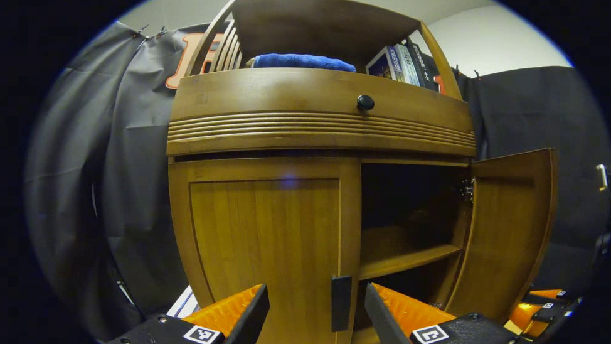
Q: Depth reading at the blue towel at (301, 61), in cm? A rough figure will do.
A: 30
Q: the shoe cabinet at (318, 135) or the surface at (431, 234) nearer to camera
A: shoe cabinet at (318, 135)
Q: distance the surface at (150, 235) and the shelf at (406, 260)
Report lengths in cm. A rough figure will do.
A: 69
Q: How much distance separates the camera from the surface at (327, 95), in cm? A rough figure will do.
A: 27
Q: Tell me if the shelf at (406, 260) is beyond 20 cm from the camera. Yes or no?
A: Yes
